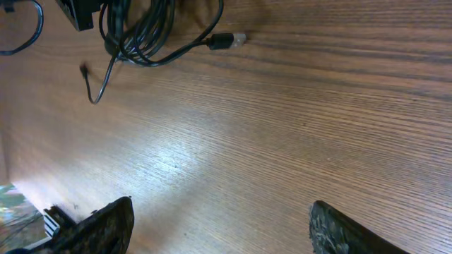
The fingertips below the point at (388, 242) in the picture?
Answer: no
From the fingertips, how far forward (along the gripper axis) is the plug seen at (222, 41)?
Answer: 12.1 centimetres
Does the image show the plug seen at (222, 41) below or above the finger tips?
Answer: above
